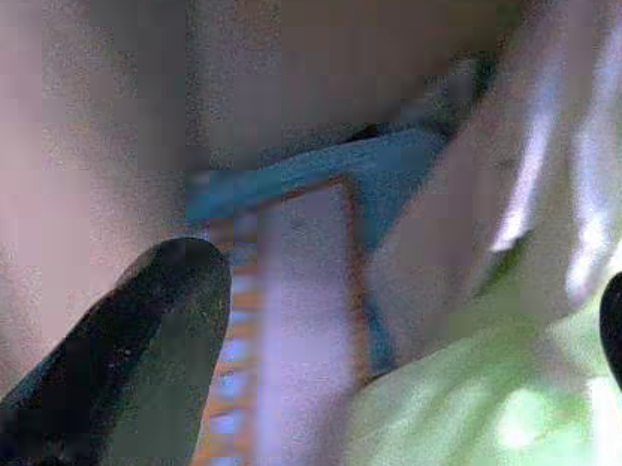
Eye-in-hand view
Depth to the surface at column 236, row 236, please. I need it in centimetres. Format: JSON Answer: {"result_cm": 65.5}
Hey, which is nearer the camera, the surface at column 189, row 371 or the surface at column 90, row 402? Format: JSON Answer: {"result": "surface at column 90, row 402"}
How far is the surface at column 189, row 371 to the surface at column 65, row 371 in centimetres? Format: JSON Answer: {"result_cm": 2.1}
Which is the more faraway one, the surface at column 217, row 215 or the surface at column 148, row 300? Format: JSON Answer: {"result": "surface at column 217, row 215"}
